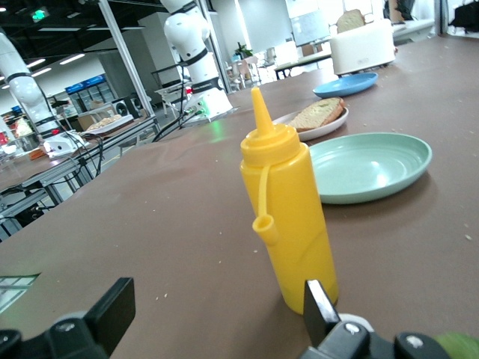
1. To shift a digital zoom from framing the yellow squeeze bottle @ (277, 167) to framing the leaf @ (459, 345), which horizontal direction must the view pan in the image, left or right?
Right
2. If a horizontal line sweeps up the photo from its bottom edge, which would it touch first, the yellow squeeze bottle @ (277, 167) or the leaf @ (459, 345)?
The leaf
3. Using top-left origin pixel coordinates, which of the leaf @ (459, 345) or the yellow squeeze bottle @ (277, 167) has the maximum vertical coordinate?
The leaf
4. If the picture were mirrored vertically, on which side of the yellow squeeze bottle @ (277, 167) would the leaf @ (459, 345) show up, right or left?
Right
